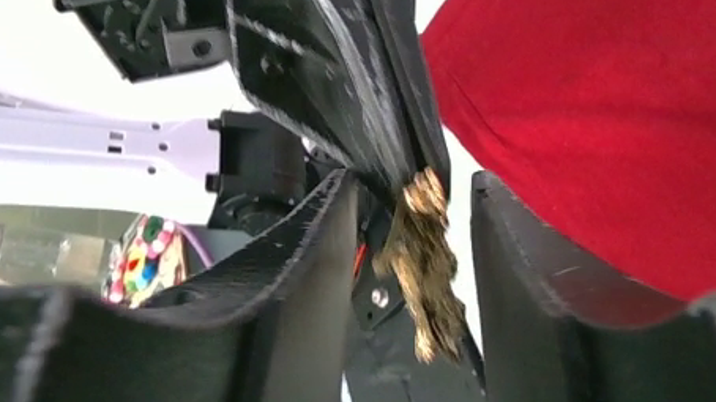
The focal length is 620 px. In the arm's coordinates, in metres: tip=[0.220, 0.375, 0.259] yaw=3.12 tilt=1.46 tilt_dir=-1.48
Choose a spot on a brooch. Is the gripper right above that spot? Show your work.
Brooch: pixel (423, 275)
Spot straight below the gripper: (412, 182)
Gap right in the image ≈ 0.007 m
Gap up in the image ≈ -0.025 m
Image right, in the arm's axes = (cos(yaw), sin(yaw)) = (cos(3.12), sin(3.12)) = (-1.000, 0.022)
Image up, in the arm's axes = (-sin(yaw), cos(yaw)) = (-0.022, -1.000)
Move = gap right × image right + gap up × image up = 0.007 × (-1.000, 0.022) + (-0.025) × (-0.022, -1.000) = (-0.006, 0.025) m
Goal = tip + move = (0.220, 0.375) + (-0.006, 0.025) = (0.214, 0.400) m
Length of the move = √((-0.006)² + 0.025²) = 0.026 m
Lined up (within 0.02 m)? 0.026 ≥ 0.02, so no
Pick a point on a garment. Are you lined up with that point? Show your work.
Garment: pixel (694, 44)
Spot straight below the gripper: (412, 182)
Gap right in the image ≈ 0.006 m
Gap up in the image ≈ 0.155 m
Image right, in the arm's axes = (cos(yaw), sin(yaw)) = (cos(3.12), sin(3.12)) = (-1.000, 0.022)
Image up, in the arm's axes = (-sin(yaw), cos(yaw)) = (-0.022, -1.000)
Move = gap right × image right + gap up × image up = 0.006 × (-1.000, 0.022) + 0.155 × (-0.022, -1.000) = (-0.009, -0.155) m
Goal = tip + move = (0.220, 0.375) + (-0.009, -0.155) = (0.211, 0.220) m
Length of the move = √((-0.009)² + (-0.155)²) = 0.155 m
Lined up (within 0.02 m)? 0.155 ≥ 0.02, so no
